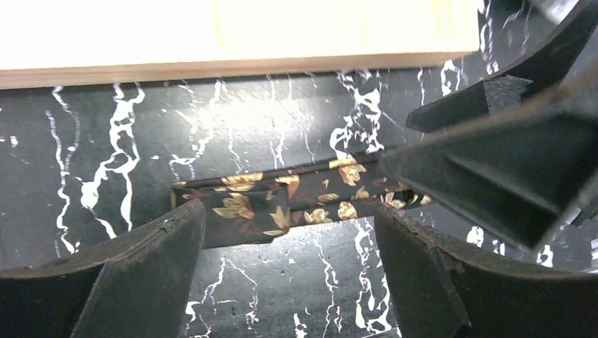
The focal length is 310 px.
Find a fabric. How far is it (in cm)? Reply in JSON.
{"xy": [260, 203], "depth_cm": 23.0}
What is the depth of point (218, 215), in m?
0.221
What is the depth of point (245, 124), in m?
0.269
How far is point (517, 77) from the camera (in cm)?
18.8
